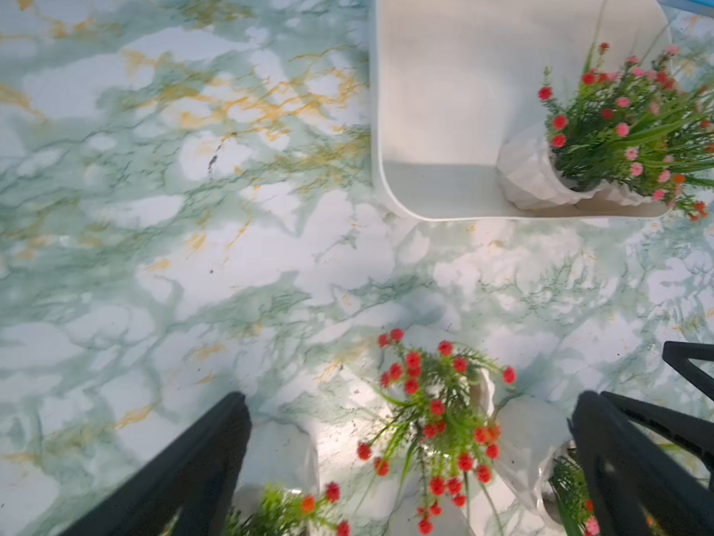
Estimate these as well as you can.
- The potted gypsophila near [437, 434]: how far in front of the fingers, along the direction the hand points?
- Still 77 millimetres.
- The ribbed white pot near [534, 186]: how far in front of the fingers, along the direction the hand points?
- Still 267 millimetres.
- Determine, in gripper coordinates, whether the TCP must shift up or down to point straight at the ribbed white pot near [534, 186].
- In the gripper's frame, the vertical direction toward the ribbed white pot near [534, 186] is down.
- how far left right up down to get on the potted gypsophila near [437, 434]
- 22 millimetres right and 132 millimetres down in the gripper's frame.
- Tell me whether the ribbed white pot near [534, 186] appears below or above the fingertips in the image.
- The ribbed white pot near [534, 186] appears above the fingertips in the image.
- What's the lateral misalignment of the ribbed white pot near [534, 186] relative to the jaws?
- 137 millimetres right, more or less.
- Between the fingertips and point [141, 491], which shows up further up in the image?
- The fingertips are further up in the image.
